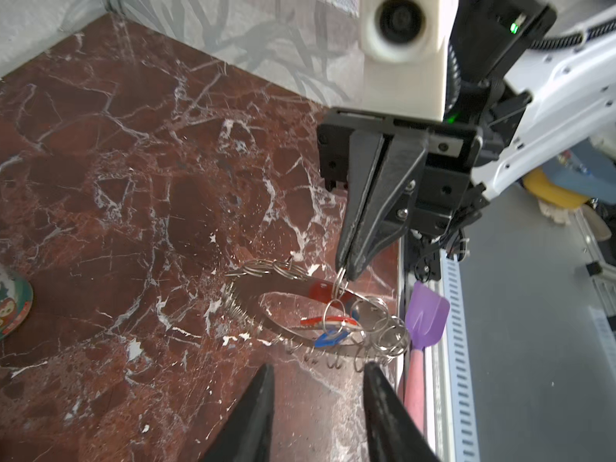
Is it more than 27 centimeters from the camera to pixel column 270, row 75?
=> yes
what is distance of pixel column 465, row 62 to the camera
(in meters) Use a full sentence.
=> The depth of pixel column 465, row 62 is 0.181 meters.
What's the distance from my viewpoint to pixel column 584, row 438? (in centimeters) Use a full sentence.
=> Pixel column 584, row 438 has a depth from the camera of 39.8 centimeters.
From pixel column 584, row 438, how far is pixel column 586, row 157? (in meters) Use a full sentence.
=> Pixel column 584, row 438 and pixel column 586, row 157 are 0.636 meters apart.
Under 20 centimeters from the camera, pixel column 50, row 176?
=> no
